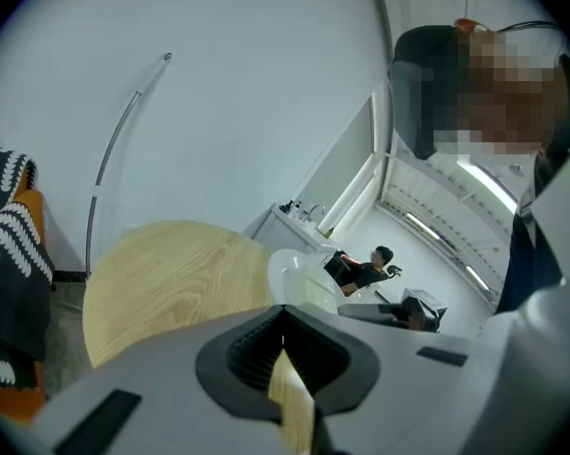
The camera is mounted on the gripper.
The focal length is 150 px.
(1) Who's closer to the camera, point (x=198, y=304) or point (x=255, y=181)?
Solution: Point (x=198, y=304)
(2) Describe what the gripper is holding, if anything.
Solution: The gripper doesn't appear to be holding anything.
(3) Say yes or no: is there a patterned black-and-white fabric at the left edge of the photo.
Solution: Yes, a black-and-white patterned fabric is at the left edge.
(4) Checking: how far is point (x=217, y=264) from my camera right now? Roughly is fine.
Solution: 0.3 m
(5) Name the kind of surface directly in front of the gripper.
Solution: A rounded, light wood tabletop.
(6) quick q: point (x=344, y=218) under 1.9 m from the cam?
Solution: Nope
(7) How far into the scene is the table at (x=174, y=278), counting from the camera? Roughly is fine.
Solution: 0.2 m
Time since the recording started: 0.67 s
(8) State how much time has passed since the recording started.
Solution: 0.67 s
